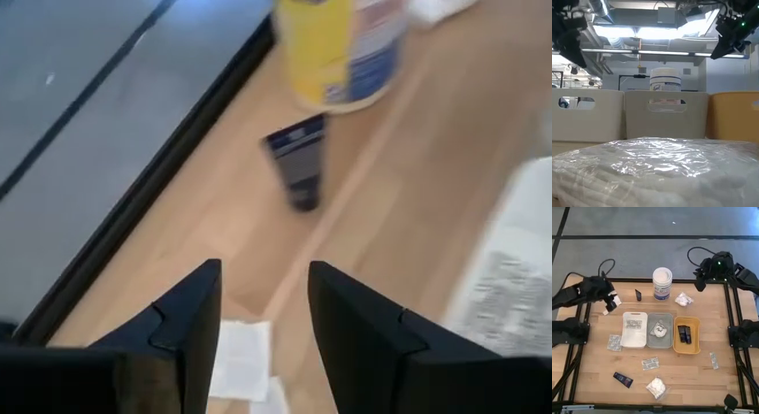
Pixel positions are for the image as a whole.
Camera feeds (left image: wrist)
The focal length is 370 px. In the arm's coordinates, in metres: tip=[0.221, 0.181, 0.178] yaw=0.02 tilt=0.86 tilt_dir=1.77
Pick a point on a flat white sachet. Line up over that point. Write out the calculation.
Flat white sachet: at (240, 356)
Going straight down, the gripper lands at: (300, 356)
Gap right in the picture ≈ -0.044 m
Gap up in the picture ≈ 0.001 m
Picture right, in the arm's axes = (cos(yaw), sin(yaw)) = (cos(0.02), sin(0.02)) = (1.000, 0.020)
Picture up, in the arm's axes = (-sin(yaw), cos(yaw)) = (-0.020, 1.000)
Move = gap right · picture right + gap up · picture up = -0.044 · (1.000, 0.020) + 0.001 · (-0.020, 1.000) = (-0.044, 0.000) m
Target = tip + move = (0.221, 0.181) + (-0.044, 0.000) = (0.177, 0.181) m
Length of the move = √((-0.044)² + 0.000²) = 0.044 m
Lined up before moving (within 0.02 m)? 0.044 ≥ 0.02, so no
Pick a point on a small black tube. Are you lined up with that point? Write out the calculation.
Small black tube: at (297, 169)
Going straight down, the gripper lands at: (300, 356)
Gap right in the picture ≈ 0.012 m
Gap up in the picture ≈ 0.120 m
Picture right, in the arm's axes = (cos(yaw), sin(yaw)) = (cos(0.02), sin(0.02)) = (1.000, 0.020)
Picture up, in the arm's axes = (-sin(yaw), cos(yaw)) = (-0.020, 1.000)
Move = gap right · picture right + gap up · picture up = 0.012 · (1.000, 0.020) + 0.120 · (-0.020, 1.000) = (0.010, 0.120) m
Target = tip + move = (0.221, 0.181) + (0.010, 0.120) = (0.231, 0.301) m
Length of the move = √(0.010² + 0.120²) = 0.120 m
Lined up (within 0.02 m)? 0.120 ≥ 0.02, so no
